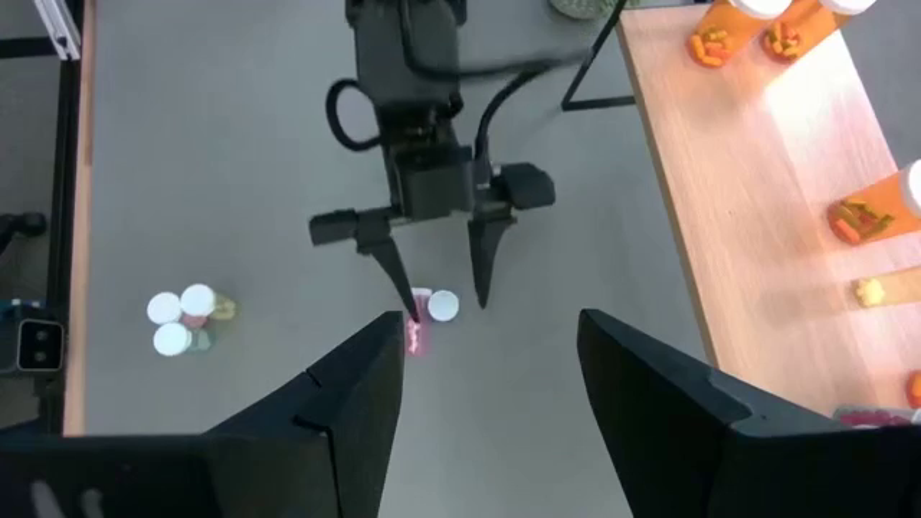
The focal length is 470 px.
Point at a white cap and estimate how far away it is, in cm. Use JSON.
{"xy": [174, 337], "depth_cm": 38.2}
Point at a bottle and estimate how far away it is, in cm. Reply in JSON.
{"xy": [721, 23], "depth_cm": 35.1}
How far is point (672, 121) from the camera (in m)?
0.37
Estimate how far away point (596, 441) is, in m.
0.44
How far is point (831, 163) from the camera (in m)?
0.37
